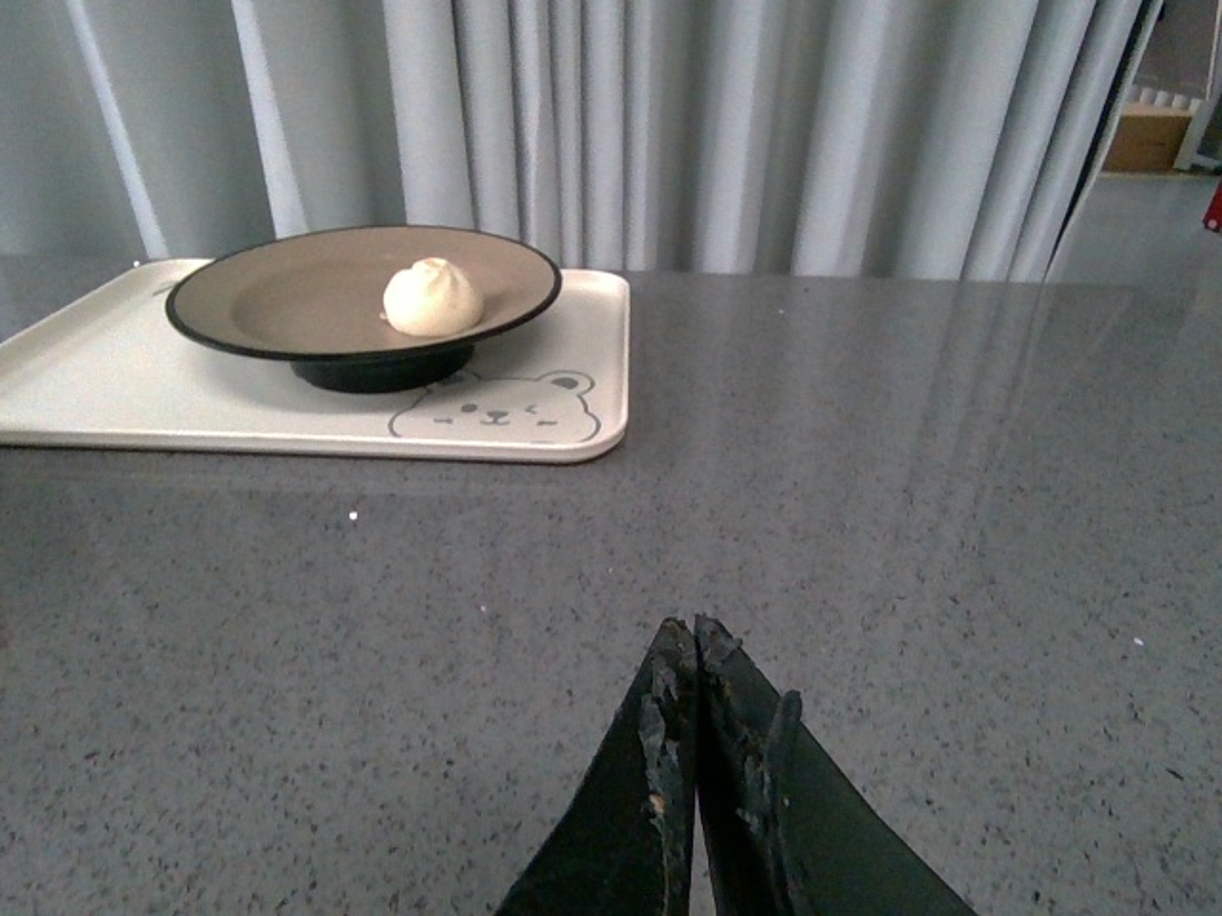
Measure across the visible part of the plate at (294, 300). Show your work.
Actual span ~ 20.6 cm
Edge pixels: (169, 318), (550, 302)
Span in pixels = sqrt((550 - 169)**2 + (318 - 302)**2) = 381 px
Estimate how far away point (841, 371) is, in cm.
49.2
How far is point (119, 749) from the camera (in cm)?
23.5
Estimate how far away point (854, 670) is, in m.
0.271
